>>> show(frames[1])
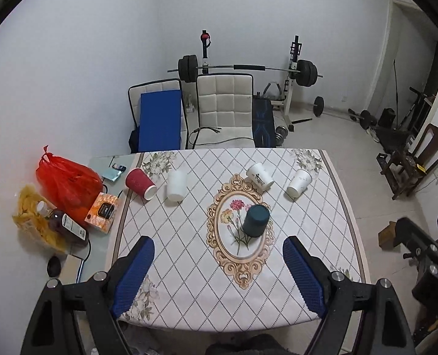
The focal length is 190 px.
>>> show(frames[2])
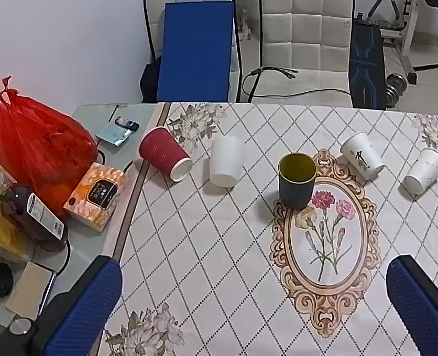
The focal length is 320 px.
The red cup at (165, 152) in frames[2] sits 0.667 m from the camera.
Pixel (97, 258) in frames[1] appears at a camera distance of 0.486 m.
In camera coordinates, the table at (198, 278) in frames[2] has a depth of 0.562 m.
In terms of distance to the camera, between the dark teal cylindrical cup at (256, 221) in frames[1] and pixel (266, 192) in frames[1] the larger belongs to pixel (266, 192) in frames[1].
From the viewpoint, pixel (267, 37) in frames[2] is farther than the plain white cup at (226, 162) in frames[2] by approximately 0.602 m.
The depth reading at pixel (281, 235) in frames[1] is 0.536 m.
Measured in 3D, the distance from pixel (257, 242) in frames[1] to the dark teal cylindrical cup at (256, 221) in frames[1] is 0.098 m.
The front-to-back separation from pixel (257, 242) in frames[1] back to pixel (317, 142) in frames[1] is 1.395 m.
